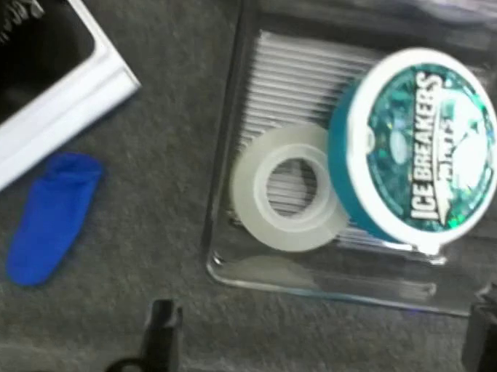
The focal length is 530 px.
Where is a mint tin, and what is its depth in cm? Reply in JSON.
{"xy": [415, 135], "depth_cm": 21.8}
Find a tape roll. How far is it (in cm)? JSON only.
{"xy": [295, 233], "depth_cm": 24.0}
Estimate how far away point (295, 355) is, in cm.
26.6
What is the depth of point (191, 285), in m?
0.26
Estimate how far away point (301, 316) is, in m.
0.26
